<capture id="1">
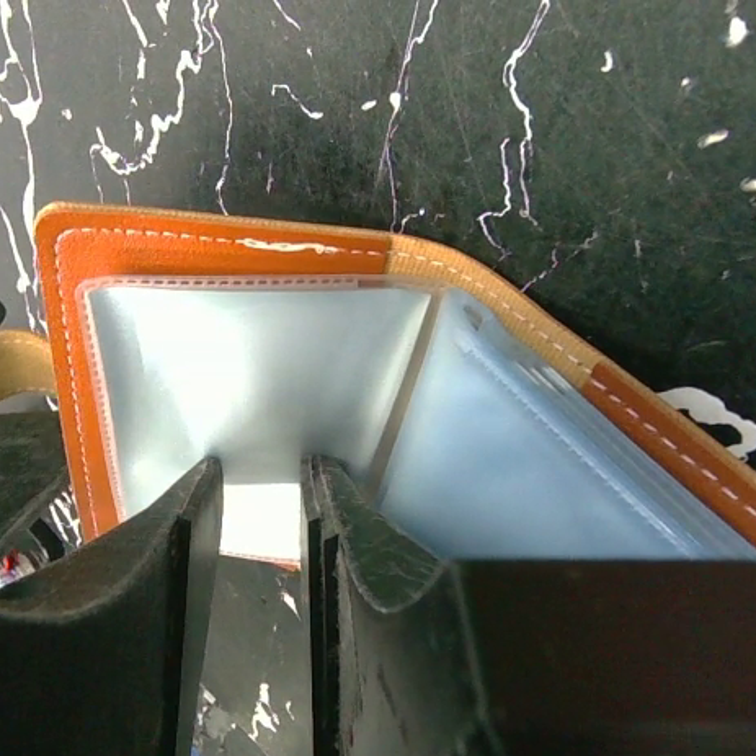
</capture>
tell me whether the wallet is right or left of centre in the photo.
Left.
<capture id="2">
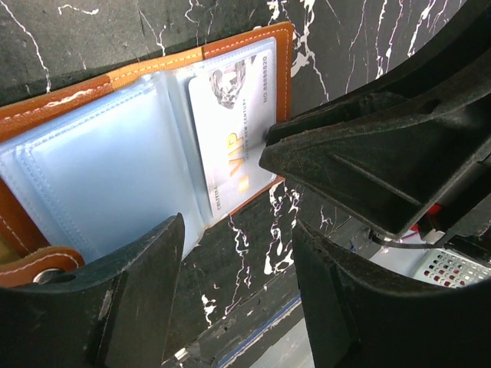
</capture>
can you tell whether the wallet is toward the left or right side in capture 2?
Left.
